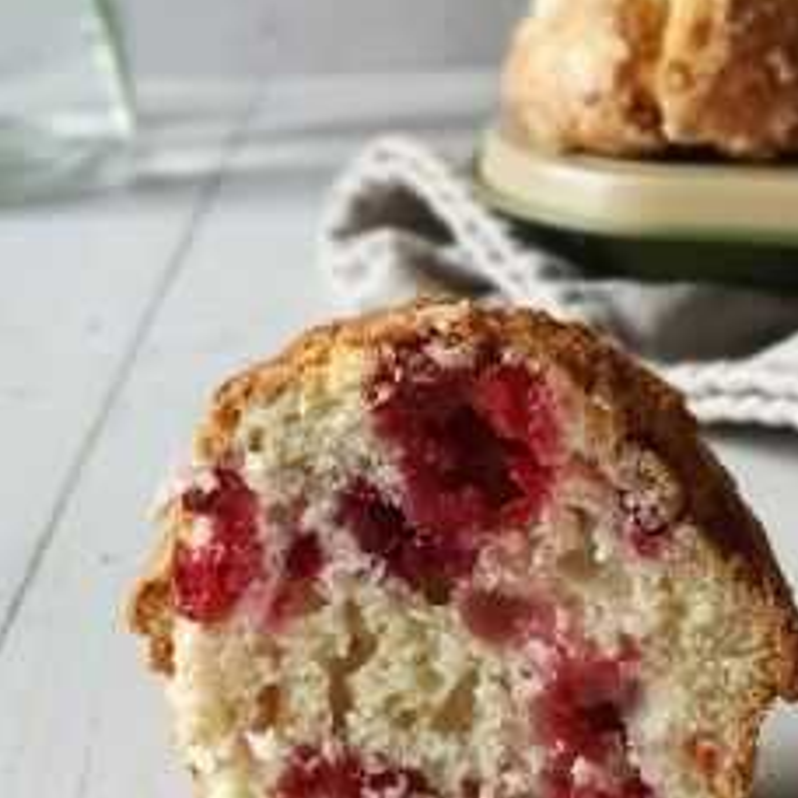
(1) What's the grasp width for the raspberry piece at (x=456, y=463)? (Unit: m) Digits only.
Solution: 0.023
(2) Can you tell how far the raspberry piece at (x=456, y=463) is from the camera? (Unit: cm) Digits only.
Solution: 52.3
